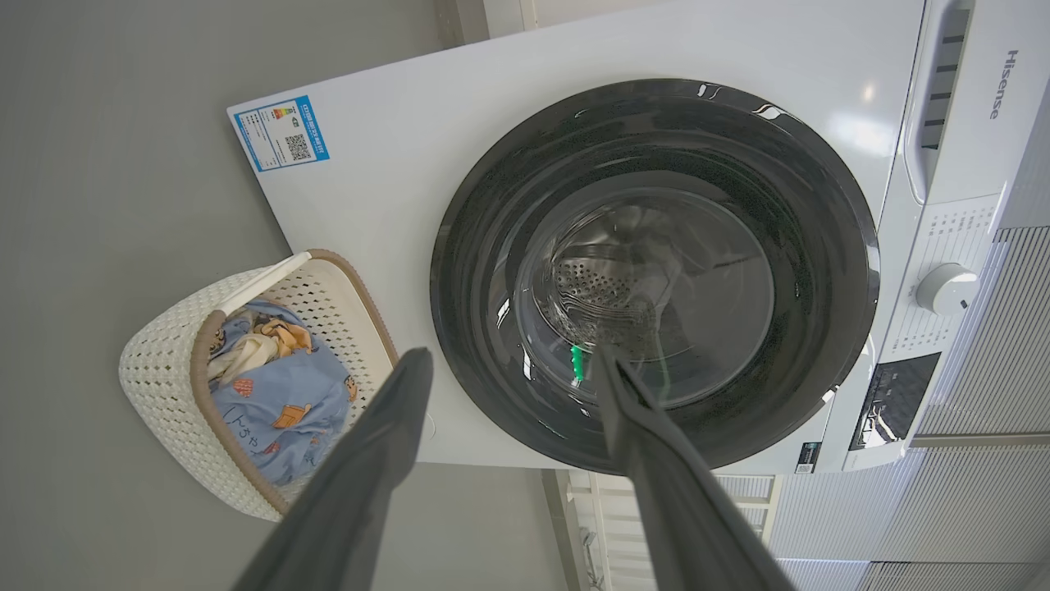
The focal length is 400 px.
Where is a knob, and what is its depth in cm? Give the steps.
Pixel: (947, 289)
Edges: (933, 312), (960, 265)
Apparent span = √((960 - 933)² + (312 - 265)²) = 54 px
True span ≈ 5.3 cm
Distance = focal length × true span / apparent span = 400 × 5.3 / 54 = 39.3 cm
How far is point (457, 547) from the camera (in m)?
0.974
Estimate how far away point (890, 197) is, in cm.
36.5
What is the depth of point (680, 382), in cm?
51.3
